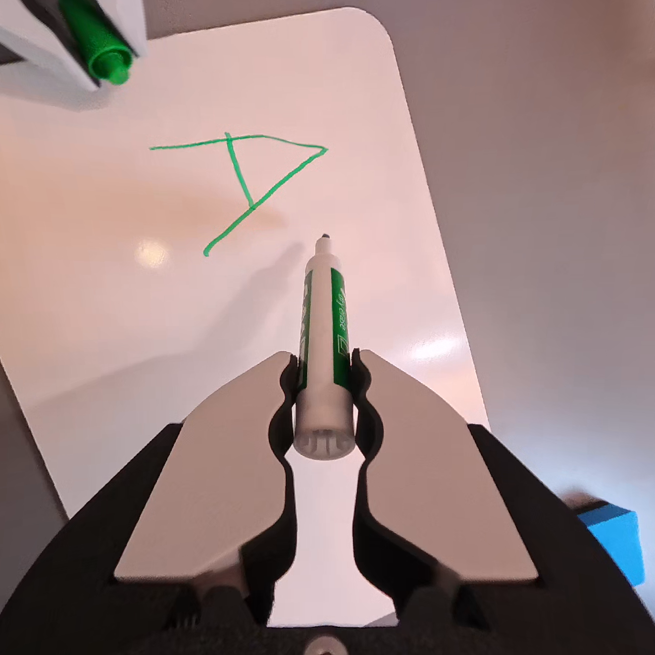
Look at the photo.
Tell me the distance between the camera and the spot at pixel (252, 313). [meters] Round it. 0.21 metres
Tell me the distance between the camera and the spot at pixel (115, 176). [meters] Round it. 0.20 metres
Tell me the distance between the camera and the spot at pixel (388, 292). [meters] Round it. 0.23 metres
Tell me the distance between the camera and the spot at pixel (152, 82). [meters] Round it. 0.21 metres
Tell me the distance between the camera and the spot at pixel (5, 473). [meters] Round it. 0.18 metres
Tell me the distance between the camera and the spot at pixel (370, 226). [meters] Round it. 0.23 metres
Quick one: depth of the spot at pixel (403, 20) in meters? Round it. 0.24 metres
